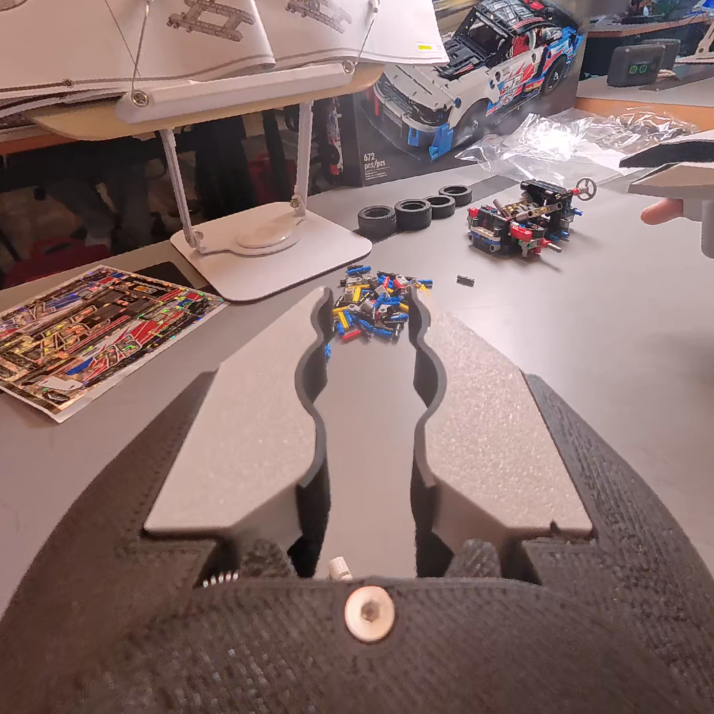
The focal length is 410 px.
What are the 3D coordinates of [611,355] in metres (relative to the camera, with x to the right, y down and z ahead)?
(0.177, -0.002, 0.280)

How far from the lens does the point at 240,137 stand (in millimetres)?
1760

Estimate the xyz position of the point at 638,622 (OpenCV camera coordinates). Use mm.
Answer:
(36, 34, 54)

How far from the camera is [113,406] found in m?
0.293

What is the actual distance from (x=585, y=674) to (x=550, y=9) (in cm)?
75.7

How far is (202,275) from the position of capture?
0.431 metres

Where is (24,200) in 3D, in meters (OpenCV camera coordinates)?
(-1.722, -0.826, 2.165)

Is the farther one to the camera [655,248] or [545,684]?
[655,248]

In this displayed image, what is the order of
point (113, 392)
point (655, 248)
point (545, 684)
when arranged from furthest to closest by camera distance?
1. point (655, 248)
2. point (113, 392)
3. point (545, 684)

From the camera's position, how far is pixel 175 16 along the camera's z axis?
0.997 ft

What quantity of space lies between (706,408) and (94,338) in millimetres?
448

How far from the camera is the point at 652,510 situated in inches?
2.60

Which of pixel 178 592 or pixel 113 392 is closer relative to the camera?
pixel 178 592

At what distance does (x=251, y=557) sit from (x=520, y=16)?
722 millimetres

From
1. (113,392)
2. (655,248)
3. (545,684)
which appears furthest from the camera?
(655,248)

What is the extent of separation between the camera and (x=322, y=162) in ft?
1.990

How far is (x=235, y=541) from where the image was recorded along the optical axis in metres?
0.065

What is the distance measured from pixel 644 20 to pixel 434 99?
140.02 inches

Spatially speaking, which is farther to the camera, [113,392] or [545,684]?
[113,392]

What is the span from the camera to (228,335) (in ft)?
1.126

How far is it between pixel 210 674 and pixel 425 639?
0.95 inches

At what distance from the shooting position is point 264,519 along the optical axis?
0.223 feet
